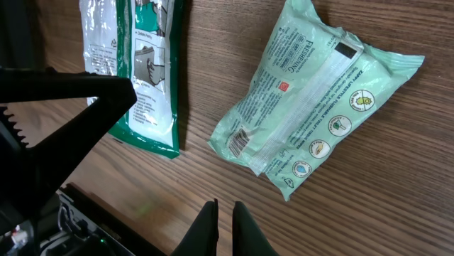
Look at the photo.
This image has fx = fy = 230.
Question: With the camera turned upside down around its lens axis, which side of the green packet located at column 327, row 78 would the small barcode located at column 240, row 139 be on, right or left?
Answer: right

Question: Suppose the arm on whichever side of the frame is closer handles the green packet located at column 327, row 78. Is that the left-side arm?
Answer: no

